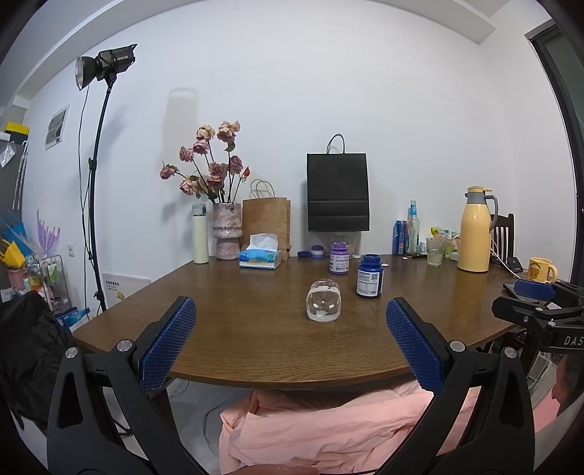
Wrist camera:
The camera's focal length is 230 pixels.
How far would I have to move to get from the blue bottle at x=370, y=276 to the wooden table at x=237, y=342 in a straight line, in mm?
Close to 322 mm.
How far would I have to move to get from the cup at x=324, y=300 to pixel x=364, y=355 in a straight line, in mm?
Close to 133 mm.
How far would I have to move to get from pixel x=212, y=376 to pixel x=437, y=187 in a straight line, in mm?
Close to 1245 mm.
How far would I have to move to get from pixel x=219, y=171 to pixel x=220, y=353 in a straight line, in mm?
Close to 666 mm.
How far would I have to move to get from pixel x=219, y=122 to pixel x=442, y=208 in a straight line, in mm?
Close to 1238 mm.
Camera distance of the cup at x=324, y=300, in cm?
The camera is 39.0 cm from the cup at x=324, y=300.
